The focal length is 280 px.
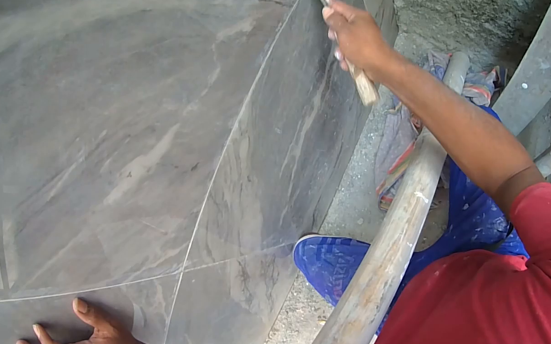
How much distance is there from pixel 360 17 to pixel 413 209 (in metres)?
0.277

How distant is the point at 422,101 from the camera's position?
303mm

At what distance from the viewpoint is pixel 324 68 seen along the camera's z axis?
49.7 centimetres

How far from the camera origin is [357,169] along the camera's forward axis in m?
0.894

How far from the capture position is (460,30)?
2.019 feet

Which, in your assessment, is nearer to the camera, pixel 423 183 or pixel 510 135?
pixel 510 135

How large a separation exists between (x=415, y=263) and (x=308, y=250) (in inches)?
11.54

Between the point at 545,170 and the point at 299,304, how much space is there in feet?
2.979

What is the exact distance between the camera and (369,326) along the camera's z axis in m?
0.273

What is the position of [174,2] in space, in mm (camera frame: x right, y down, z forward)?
(-98, -154, 210)

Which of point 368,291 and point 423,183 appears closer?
point 368,291

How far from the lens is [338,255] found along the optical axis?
68.1cm

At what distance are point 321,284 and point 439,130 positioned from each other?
52.4 centimetres

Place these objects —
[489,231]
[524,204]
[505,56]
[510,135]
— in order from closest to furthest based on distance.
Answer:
[524,204] → [510,135] → [489,231] → [505,56]

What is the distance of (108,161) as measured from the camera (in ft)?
0.746

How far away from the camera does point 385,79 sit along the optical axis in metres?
0.321

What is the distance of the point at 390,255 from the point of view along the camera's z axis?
1.052 feet

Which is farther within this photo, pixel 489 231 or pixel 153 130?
pixel 489 231

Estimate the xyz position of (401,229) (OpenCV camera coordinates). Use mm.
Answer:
(169, 78, 343)

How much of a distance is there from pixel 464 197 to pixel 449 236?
0.297 feet

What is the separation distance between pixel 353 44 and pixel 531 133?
808 millimetres

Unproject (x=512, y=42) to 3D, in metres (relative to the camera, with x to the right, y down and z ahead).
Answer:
(0.648, -0.376, 0.504)

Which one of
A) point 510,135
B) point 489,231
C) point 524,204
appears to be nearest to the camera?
point 524,204
